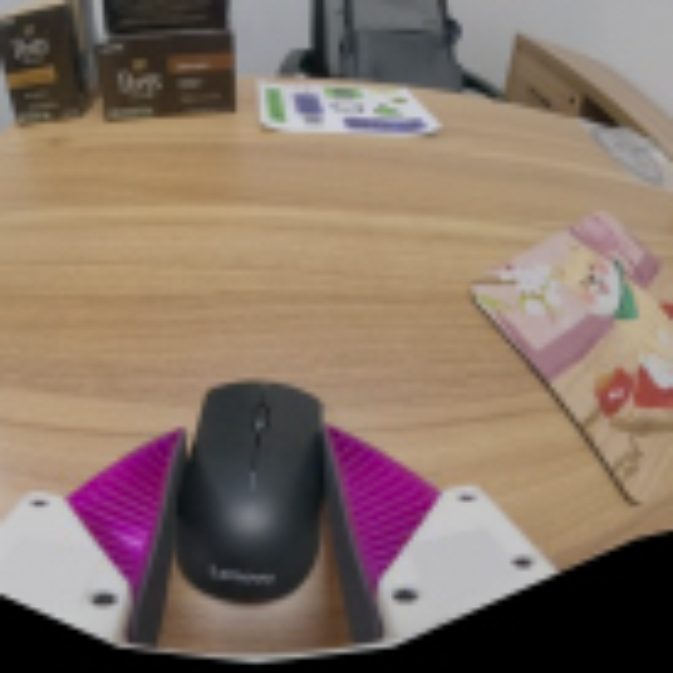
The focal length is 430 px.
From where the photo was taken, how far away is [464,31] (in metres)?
1.31

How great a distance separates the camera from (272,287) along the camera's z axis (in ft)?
0.88

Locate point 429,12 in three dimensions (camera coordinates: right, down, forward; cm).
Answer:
(30.3, -85.0, 90.4)

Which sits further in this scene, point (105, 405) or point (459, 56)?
point (459, 56)

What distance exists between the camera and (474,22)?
1279mm

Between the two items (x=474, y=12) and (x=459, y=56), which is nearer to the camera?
(x=474, y=12)

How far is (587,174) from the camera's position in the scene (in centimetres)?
44.3

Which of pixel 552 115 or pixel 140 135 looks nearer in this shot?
pixel 140 135

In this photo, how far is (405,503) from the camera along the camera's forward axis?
11.6cm

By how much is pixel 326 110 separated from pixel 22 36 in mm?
360

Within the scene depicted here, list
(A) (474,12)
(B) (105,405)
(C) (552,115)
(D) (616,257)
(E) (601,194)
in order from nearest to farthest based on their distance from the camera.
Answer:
(B) (105,405) < (D) (616,257) < (E) (601,194) < (C) (552,115) < (A) (474,12)

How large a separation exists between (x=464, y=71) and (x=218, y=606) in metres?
1.31

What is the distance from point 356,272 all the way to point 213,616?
22.1 centimetres

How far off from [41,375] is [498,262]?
0.32m

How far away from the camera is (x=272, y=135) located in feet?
1.26

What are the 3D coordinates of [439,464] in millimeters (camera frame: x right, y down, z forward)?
(55, 66, 212)

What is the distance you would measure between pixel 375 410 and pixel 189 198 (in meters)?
0.22

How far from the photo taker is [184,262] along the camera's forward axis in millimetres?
268

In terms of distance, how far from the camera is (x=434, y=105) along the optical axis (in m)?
0.49

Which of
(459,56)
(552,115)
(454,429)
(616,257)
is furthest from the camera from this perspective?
(459,56)

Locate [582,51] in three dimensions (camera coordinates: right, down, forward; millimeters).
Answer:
(1191, -1166, 1346)

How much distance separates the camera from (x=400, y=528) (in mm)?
103

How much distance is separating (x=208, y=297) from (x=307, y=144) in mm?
208
